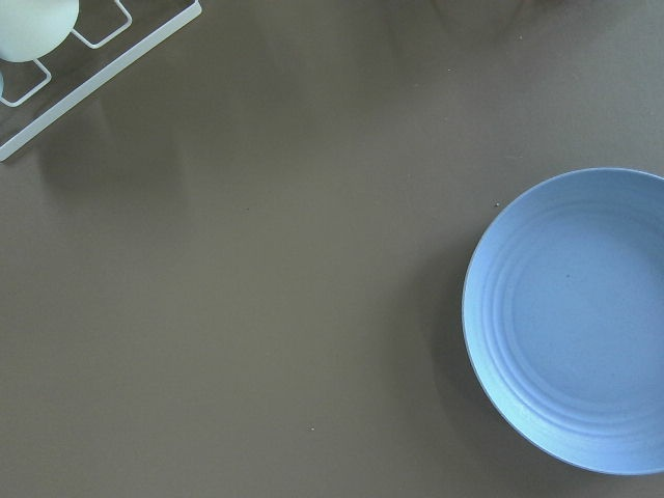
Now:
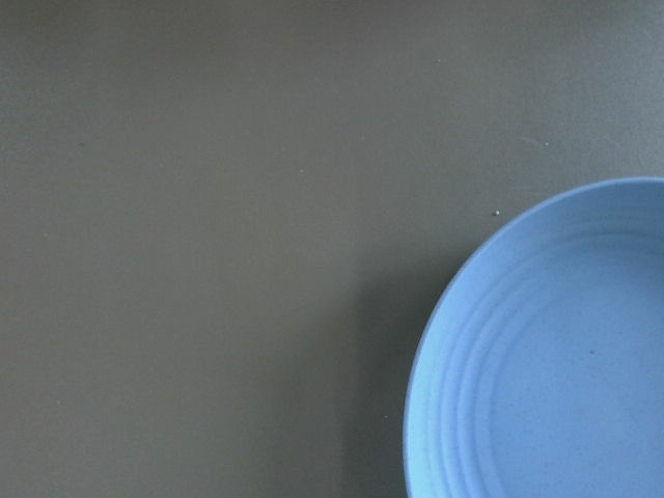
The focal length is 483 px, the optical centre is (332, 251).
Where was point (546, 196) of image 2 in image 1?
[526, 189]
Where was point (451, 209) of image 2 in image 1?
[470, 206]
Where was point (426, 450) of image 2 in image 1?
[479, 345]
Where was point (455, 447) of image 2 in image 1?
[496, 342]
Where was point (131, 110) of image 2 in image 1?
[272, 183]
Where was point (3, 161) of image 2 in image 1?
[207, 225]
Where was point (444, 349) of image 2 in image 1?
[479, 287]
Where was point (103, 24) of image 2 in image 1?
[245, 135]
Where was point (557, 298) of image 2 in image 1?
[542, 248]
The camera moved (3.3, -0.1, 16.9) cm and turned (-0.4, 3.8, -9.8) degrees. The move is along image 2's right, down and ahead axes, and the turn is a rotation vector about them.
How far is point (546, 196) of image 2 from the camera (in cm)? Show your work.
In image 1: (526, 189)
Lens distortion: small
Without the rotation = (526, 189) rotated by (0.4, -3.8, 9.8) degrees = (498, 218)
Shift in x = 498 − 546 = -48 px
Pixels from centre = 498 − 332 = 166 px
Depth = (focal length × move right − pixels from centre × move ahead) / shift = (483 × 3.3 − 166 × 16.9) / (-48) = (1593.9 − 2805.4) / (-48) = -1211.5 / (-48) = 25.2 cm
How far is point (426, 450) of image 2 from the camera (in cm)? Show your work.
In image 1: (479, 345)
Lens distortion: small
Without the rotation = (479, 345) rotated by (0.4, -3.8, 9.8) degrees = (427, 361)
Shift in y = 361 − 450 = -89 px
Pixels from centre = 361 − 251 = 110 px
Depth = (focal length × move down − pixels from centre × move ahead) / shift = (483 × (-0.1) − 110 × 16.9) / (-89) = (-48.3 − 1859) / (-89) = -1907.3 / (-89) = 21.4 cm
